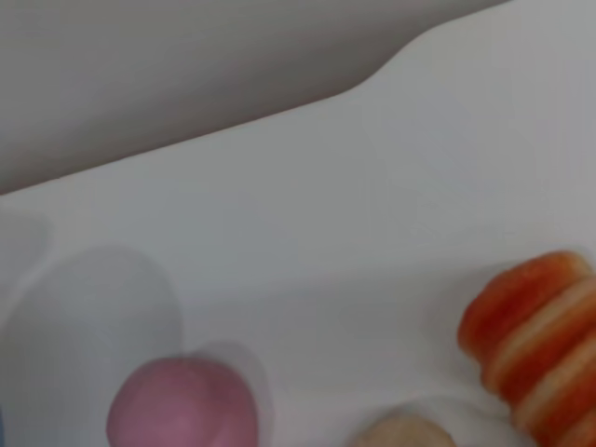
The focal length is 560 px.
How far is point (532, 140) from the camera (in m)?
0.257
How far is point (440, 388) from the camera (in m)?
0.232
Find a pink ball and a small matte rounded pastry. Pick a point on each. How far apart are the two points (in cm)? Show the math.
Pink ball: at (177, 402), depth ≈ 22.7 cm
Small matte rounded pastry: at (398, 430), depth ≈ 22.5 cm
Offset across the image ≈ 8.9 cm
Depth offset = 22.7 - 22.5 = 0.2 cm
Straight-line distance = √(offset across the image² + depth offset²) = √(8.9² + 0.2²) = 8.9 cm
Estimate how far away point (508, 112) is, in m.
0.267
